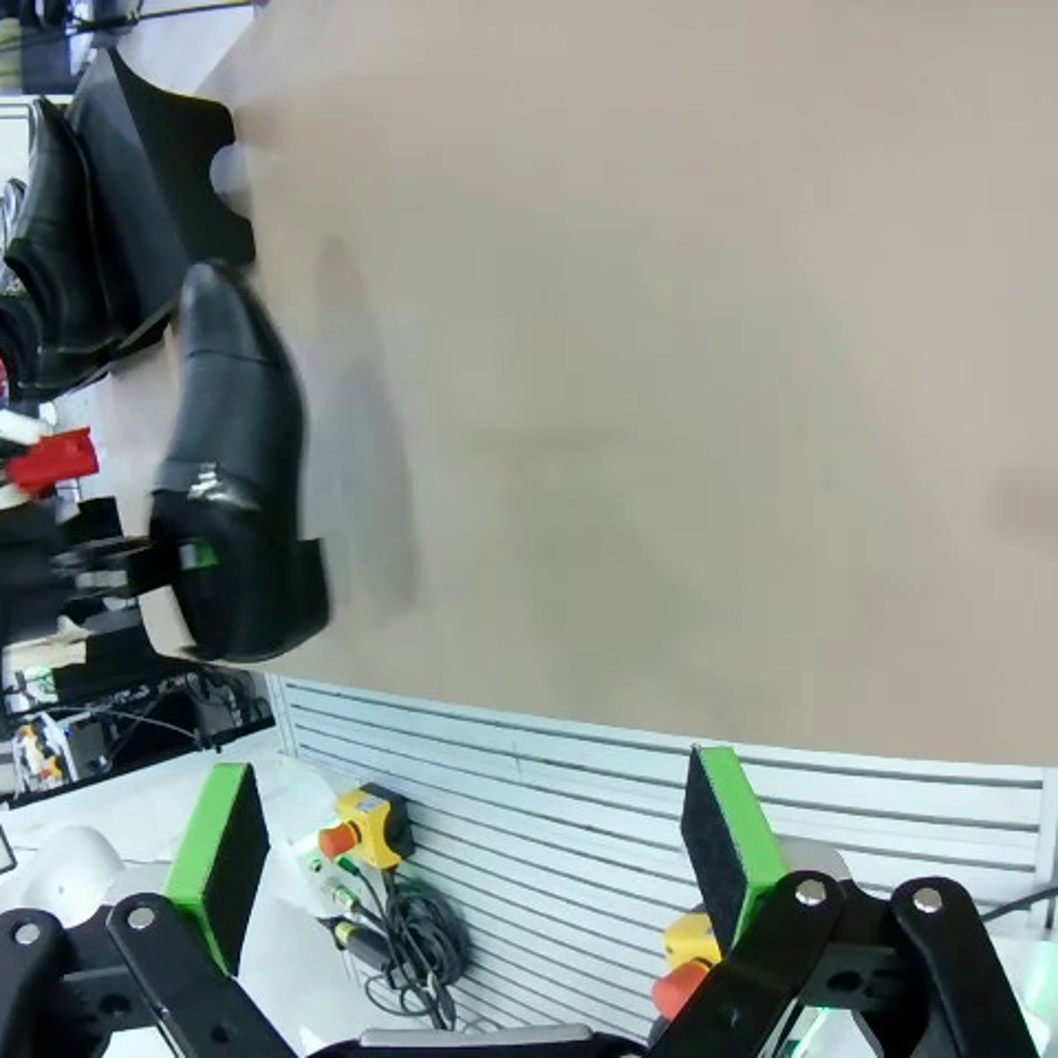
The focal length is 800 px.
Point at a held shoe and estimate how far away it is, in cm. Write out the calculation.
Pixel: (230, 488)
Edges: (160, 472), (302, 453)
Apparent size = √((302 - 160)² + (472 - 453)²) = 143 px
Physical size ≈ 9.5 cm
Depth = focal length · physical size / apparent size = 800 · 9.5 / 143 = 53.1 cm
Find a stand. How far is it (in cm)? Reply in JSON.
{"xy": [175, 133], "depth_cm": 59.2}
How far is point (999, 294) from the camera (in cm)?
24.8
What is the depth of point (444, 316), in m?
0.488
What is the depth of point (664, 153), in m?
0.347
